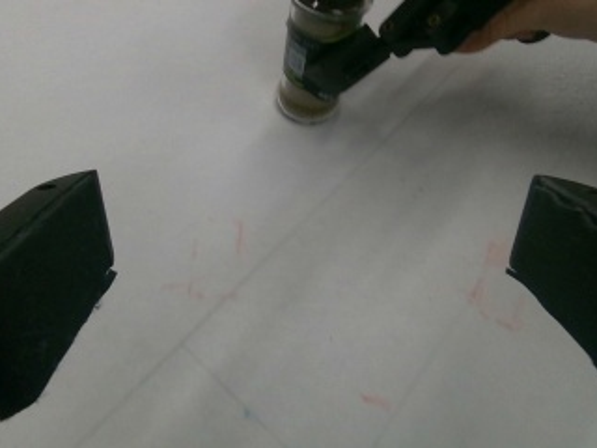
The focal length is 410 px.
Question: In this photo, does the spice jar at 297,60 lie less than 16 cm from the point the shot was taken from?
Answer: No.

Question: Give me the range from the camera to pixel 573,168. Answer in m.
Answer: 0.264 m.

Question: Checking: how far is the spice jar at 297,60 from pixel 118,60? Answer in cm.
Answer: About 12.7 cm apart.

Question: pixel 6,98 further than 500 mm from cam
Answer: No.

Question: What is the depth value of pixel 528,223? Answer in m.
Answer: 0.085 m or so.

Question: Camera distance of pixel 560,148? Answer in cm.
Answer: Estimated at 27.1 cm.

